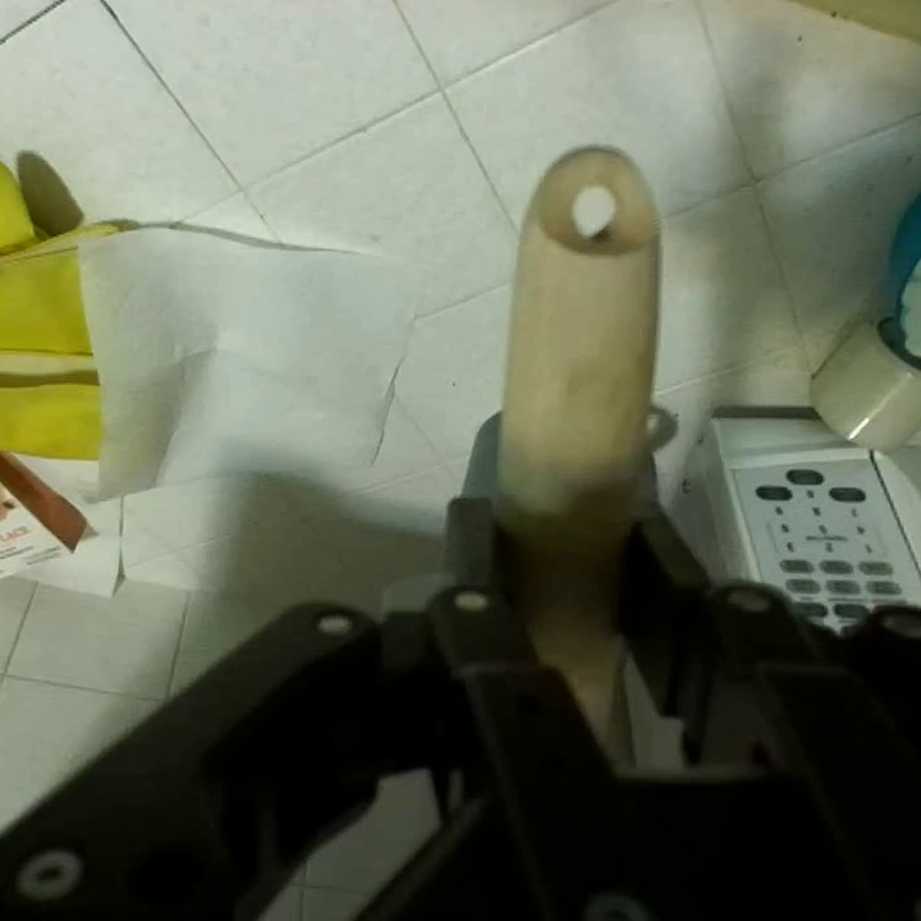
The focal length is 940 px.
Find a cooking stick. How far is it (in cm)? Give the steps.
Pixel: (574, 456)
Edges: (501, 431), (647, 445)
Span in the image = sqrt((647 - 501)^2 + (445 - 431)^2) = 147 px
True span: about 2.4 cm
Distance from the camera = focal length * true span / span in the image = 940 * 2.4 / 147 = 15.3 cm
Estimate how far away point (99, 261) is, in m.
0.455
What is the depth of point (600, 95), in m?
0.414
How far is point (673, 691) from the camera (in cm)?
13.6
